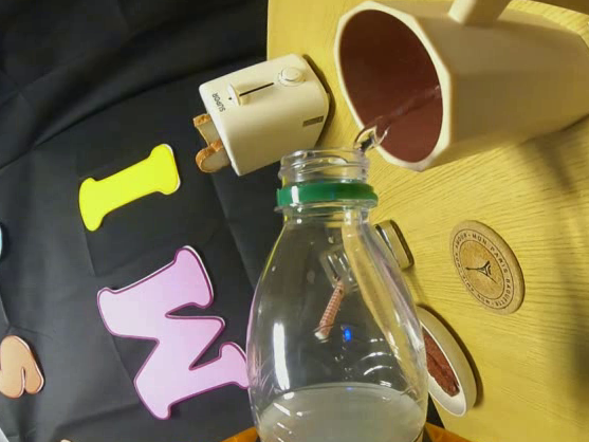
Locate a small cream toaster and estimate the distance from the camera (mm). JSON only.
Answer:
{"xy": [263, 112], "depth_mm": 429}

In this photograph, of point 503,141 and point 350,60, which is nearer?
point 503,141

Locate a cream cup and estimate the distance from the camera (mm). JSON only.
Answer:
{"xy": [477, 76], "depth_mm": 93}

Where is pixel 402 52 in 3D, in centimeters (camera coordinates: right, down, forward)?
(4.7, -10.0, 14.9)

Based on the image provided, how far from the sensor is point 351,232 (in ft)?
0.340

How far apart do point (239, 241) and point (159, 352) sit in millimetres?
322

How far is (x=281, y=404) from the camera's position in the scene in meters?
0.089

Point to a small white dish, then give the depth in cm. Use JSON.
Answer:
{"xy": [452, 366], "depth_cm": 33.5}

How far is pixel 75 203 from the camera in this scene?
795 mm

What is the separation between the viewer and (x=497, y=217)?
0.237 metres

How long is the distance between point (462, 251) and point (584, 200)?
15.8 centimetres

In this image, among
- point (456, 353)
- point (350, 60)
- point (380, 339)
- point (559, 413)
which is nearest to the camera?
point (380, 339)

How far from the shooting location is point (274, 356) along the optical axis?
94mm

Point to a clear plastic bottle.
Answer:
[341, 361]

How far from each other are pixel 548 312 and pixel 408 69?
21.7 centimetres

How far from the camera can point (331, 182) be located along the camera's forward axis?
105 millimetres

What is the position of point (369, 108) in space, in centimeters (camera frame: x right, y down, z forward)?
(3.5, -6.7, 16.7)

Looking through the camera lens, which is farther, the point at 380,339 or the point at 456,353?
the point at 456,353

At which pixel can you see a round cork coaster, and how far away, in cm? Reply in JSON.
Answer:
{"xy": [485, 266], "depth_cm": 26.5}

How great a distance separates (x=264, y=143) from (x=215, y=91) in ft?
0.370

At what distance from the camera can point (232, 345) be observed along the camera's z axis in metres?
0.644

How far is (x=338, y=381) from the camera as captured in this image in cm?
8.7
